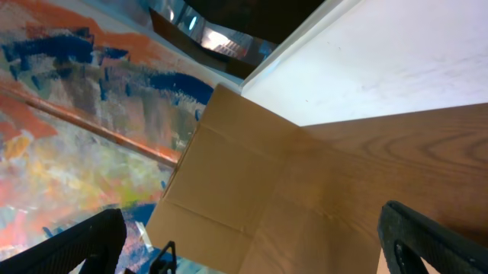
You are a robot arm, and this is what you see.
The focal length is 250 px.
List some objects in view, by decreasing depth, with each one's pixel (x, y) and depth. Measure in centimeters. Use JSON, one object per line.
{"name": "brown cardboard box", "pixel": [252, 190], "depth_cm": 123.3}
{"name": "colorful abstract painting", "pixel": [130, 86], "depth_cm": 112.4}

